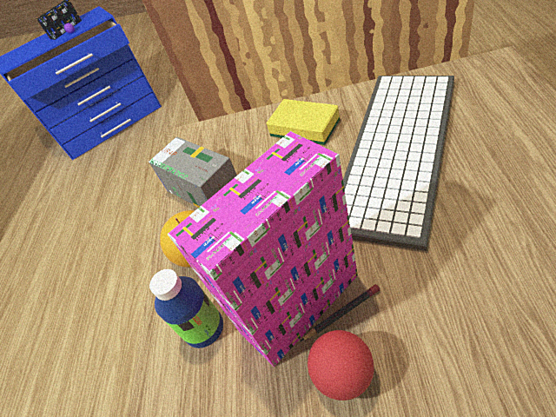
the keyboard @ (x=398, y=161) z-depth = 59.4 cm
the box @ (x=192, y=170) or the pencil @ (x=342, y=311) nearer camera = the pencil
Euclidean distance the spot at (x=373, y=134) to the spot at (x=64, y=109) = 167.9 cm
